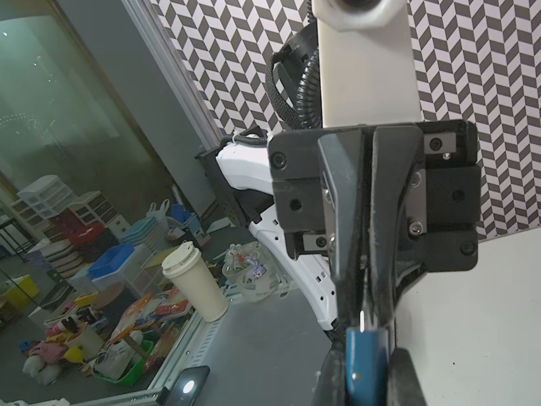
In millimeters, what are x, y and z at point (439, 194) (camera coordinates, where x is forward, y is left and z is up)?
(140, -80, 3)

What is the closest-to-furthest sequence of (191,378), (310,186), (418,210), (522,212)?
(418,210) → (310,186) → (522,212) → (191,378)

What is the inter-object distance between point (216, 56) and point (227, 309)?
0.591 meters

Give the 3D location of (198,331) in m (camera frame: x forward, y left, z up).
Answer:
(0.924, 0.166, -0.309)

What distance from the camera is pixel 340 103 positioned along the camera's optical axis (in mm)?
145

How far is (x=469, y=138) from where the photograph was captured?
0.440 ft

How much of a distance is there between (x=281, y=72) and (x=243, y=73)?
50.3 cm

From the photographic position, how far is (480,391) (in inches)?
16.77

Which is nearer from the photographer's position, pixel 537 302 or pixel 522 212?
pixel 537 302

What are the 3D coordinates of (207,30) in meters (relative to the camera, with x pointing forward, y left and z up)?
(0.686, 0.112, 0.318)

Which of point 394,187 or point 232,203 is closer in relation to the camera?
point 394,187

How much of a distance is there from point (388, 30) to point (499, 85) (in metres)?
0.591

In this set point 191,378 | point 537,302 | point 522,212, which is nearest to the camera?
point 537,302

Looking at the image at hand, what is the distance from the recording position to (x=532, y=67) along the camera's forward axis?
1.652 ft

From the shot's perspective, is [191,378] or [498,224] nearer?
[498,224]

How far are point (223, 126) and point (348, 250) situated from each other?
724mm

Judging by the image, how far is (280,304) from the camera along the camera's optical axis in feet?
2.732

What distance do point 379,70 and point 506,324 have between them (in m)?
0.543

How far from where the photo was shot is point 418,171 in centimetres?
12.8

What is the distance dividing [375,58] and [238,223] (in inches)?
15.95

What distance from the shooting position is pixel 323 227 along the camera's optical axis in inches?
6.52

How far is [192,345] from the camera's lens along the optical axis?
0.887 metres

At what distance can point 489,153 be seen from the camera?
1.978 ft
